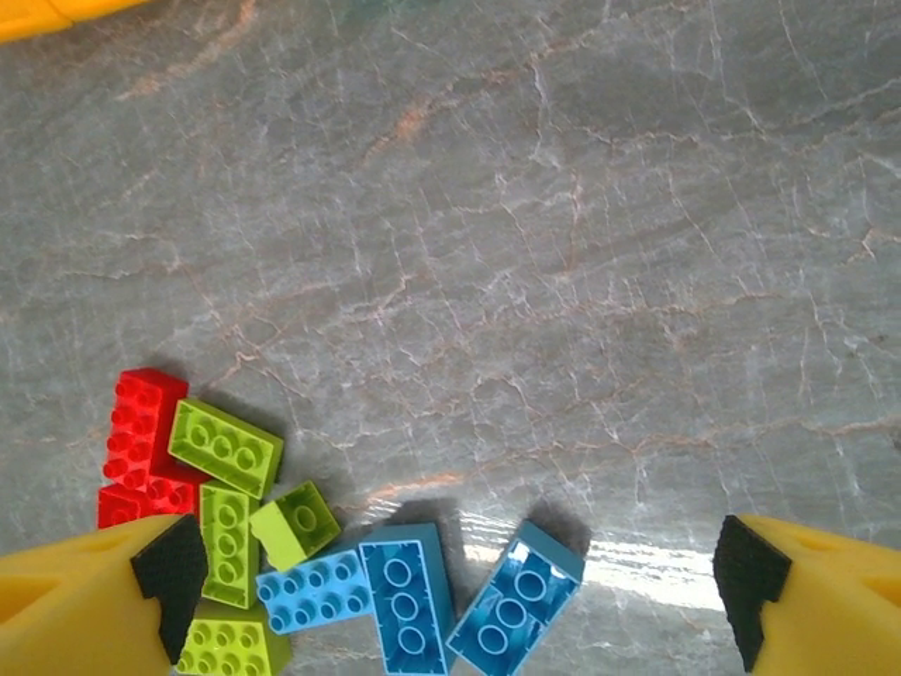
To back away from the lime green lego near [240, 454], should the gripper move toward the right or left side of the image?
right
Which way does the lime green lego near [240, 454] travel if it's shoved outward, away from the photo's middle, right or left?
left
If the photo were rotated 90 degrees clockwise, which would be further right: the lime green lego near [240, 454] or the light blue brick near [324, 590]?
the lime green lego
